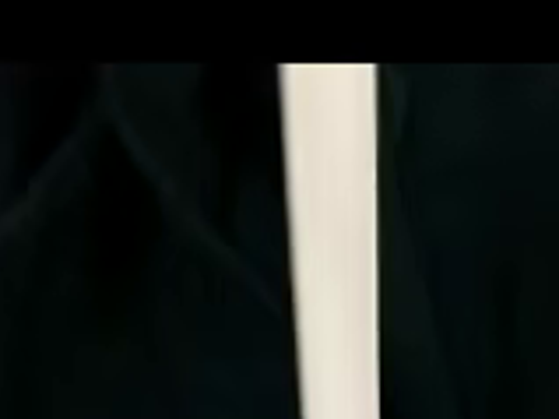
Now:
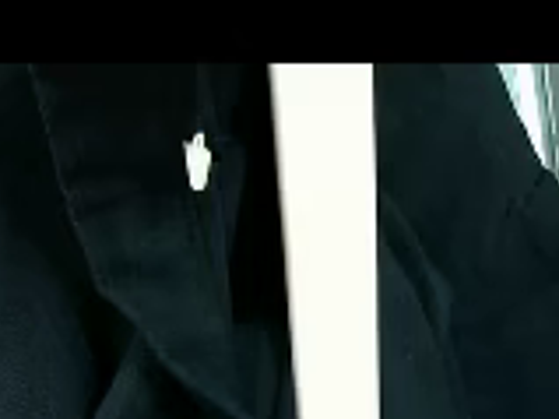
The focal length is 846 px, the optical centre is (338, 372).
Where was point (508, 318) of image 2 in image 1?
[471, 126]
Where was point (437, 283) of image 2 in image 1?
[400, 85]
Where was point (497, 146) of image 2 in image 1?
out of view
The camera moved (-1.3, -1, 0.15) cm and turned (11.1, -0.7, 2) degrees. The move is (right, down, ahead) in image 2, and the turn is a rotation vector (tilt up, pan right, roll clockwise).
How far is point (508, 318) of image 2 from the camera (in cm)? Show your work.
In image 1: (471, 126)
Lens distortion: small
Without the rotation = (471, 126) rotated by (-11.1, 0.7, -2) degrees = (471, 292)
Shift in x = 471 - 508 = -37 px
Pixels from centre = 471 - 338 = 133 px
Depth = (focal length * move right - pixels from centre * move ahead) / shift = (846 * (-1.3) - 133 * 0.15) / (-37) = (-1099.8 - 19.95) / (-37) = -1119.75 / (-37) = 30.3 cm
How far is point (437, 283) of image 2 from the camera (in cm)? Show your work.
In image 1: (400, 85)
Lens distortion: small
Without the rotation = (400, 85) rotated by (-11.1, 0.7, -2) degrees = (401, 256)
Shift in x = 401 - 437 = -36 px
Pixels from centre = 401 - 338 = 63 px
Depth = (focal length * move right - pixels from centre * move ahead) / shift = (846 * (-1.3) - 63 * 0.15) / (-36) = (-1099.8 - 9.45) / (-36) = -1109.25 / (-36) = 30.8 cm
